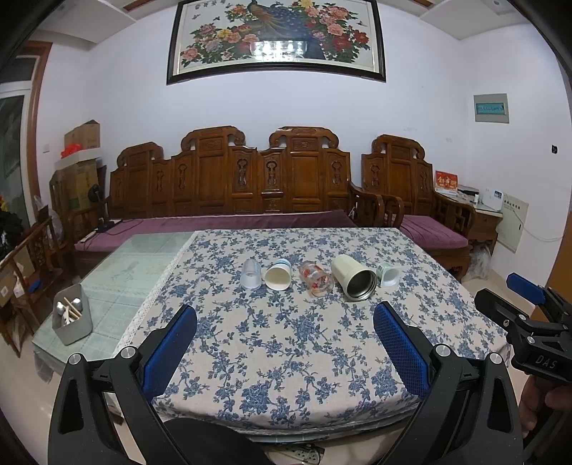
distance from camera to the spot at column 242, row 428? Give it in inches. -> Approx. 10.6 inches.
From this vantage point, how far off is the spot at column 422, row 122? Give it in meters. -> Approx. 1.454 meters.
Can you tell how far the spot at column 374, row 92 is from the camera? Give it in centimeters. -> Approx. 138.5 centimeters.
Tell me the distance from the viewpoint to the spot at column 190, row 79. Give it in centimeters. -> Approx. 129.8 centimeters.
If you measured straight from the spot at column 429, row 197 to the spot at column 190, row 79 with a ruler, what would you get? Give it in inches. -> Approx. 89.5 inches.
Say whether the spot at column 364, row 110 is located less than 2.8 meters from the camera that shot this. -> Yes.
